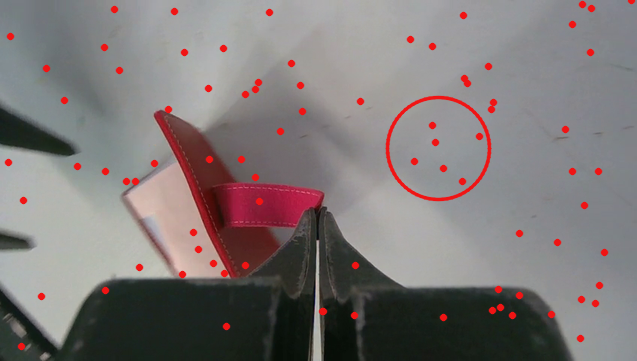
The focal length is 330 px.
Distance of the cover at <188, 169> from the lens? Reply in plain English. From the lens, the cover at <188, 169> is about 156 mm away.
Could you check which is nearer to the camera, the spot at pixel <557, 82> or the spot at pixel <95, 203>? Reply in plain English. Comparing the spot at pixel <557, 82> with the spot at pixel <95, 203>, the nearer to the camera is the spot at pixel <557, 82>.
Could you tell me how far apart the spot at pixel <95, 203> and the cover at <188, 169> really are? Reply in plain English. Taking depth into account, the spot at pixel <95, 203> and the cover at <188, 169> are 150 mm apart.
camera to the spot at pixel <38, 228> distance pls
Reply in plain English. Relative to the camera, the spot at pixel <38, 228> sits at a depth of 264 mm.
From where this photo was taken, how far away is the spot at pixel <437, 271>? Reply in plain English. In this image, the depth of the spot at pixel <437, 271> is roughly 216 mm.
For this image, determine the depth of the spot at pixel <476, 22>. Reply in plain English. The estimated depth of the spot at pixel <476, 22> from the camera is 190 mm.
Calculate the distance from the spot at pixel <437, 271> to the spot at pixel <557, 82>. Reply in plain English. The Euclidean distance from the spot at pixel <437, 271> to the spot at pixel <557, 82> measures 136 mm.
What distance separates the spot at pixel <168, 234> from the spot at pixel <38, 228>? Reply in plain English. Taking depth into account, the spot at pixel <168, 234> and the spot at pixel <38, 228> are 142 mm apart.
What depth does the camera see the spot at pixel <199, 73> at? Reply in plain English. The depth of the spot at pixel <199, 73> is 221 mm.
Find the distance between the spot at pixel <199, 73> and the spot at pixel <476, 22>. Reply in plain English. Taking depth into account, the spot at pixel <199, 73> and the spot at pixel <476, 22> are 180 mm apart.
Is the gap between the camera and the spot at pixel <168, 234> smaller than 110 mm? Nope.
